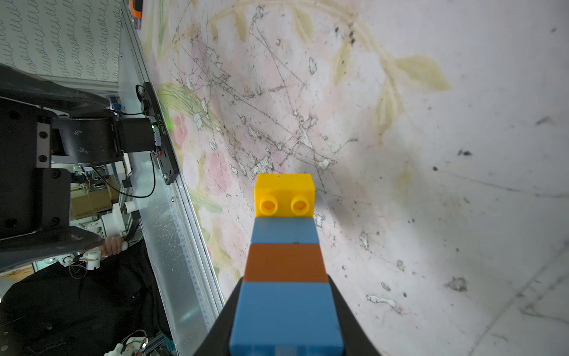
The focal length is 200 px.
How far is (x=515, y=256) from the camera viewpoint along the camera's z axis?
0.09m

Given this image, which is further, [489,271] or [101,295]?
[101,295]

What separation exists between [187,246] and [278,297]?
0.40 m

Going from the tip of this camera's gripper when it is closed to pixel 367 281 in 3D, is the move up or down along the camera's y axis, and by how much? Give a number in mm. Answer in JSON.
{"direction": "down", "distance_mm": 22}

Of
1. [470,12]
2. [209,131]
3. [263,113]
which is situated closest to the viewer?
[470,12]

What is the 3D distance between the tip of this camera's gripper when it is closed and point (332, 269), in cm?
8.5

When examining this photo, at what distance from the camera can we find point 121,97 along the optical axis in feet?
2.03

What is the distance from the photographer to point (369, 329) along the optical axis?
15.1cm

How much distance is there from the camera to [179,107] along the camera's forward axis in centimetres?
33.1

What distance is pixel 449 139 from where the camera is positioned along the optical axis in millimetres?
99

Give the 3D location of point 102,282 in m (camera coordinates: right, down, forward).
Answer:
(-0.802, 0.449, 0.890)

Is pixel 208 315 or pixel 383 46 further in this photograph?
pixel 208 315

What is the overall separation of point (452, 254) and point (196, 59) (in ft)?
1.03

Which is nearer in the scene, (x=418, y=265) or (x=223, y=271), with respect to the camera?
(x=418, y=265)

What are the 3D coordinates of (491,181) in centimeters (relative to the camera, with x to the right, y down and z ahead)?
(9.6, 0.3, 9.2)

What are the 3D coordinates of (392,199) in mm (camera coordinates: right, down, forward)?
(68, 14, 123)

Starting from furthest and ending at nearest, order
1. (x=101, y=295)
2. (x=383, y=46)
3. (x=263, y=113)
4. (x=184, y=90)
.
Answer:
(x=101, y=295) > (x=184, y=90) > (x=263, y=113) > (x=383, y=46)

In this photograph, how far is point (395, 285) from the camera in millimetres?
131

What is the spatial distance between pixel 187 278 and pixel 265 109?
0.44 metres

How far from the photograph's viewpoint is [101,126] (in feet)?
1.07

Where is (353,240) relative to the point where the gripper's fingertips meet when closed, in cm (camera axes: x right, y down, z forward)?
(5.2, -0.6, 5.2)

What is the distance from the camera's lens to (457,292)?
108mm

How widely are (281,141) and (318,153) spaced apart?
0.04 m

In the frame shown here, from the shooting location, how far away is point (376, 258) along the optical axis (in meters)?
0.14

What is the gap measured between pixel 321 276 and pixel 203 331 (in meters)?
0.50

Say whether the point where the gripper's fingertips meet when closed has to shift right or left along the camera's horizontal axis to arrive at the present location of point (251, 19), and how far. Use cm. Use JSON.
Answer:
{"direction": "left", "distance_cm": 2.8}

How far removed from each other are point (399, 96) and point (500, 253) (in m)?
0.09
